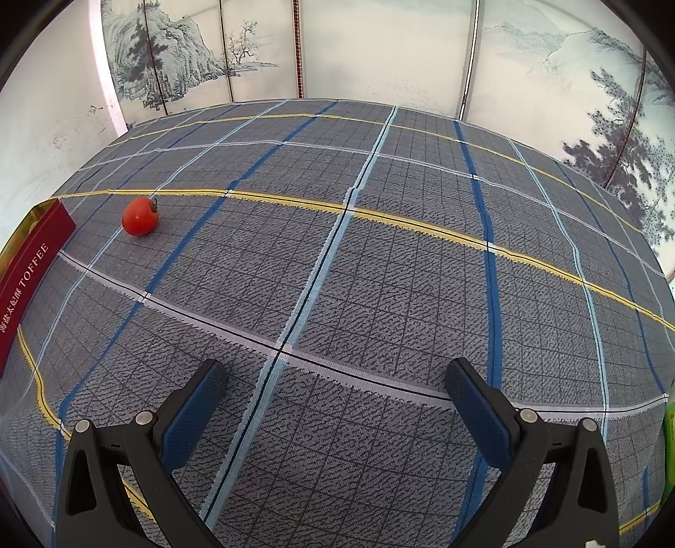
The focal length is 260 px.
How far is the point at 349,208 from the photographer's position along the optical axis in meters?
0.180

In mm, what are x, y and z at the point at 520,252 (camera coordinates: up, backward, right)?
(28, -159, 139)

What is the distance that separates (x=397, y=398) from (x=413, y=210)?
13.3 centimetres

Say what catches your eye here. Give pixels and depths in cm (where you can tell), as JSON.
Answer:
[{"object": "painted folding screen", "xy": [380, 51]}, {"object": "grey plaid cloth", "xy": [380, 274], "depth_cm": 14.6}]

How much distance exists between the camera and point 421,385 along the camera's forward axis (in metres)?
0.109

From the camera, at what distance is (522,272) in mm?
148

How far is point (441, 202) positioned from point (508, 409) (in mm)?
167

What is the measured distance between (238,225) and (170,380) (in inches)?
4.48

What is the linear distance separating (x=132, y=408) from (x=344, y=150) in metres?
0.279

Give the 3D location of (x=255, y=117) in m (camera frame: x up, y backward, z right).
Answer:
(0.274, -0.335, -0.130)

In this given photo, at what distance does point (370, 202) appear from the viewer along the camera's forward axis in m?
0.185

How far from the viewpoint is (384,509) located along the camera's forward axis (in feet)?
0.250

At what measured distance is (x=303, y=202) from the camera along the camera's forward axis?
0.186 meters

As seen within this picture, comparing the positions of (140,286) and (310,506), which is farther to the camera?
(140,286)

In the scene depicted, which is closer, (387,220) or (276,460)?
(276,460)

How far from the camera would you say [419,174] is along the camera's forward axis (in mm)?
214

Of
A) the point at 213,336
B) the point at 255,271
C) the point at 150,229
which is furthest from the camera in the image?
the point at 150,229

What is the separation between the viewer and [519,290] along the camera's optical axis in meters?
0.139
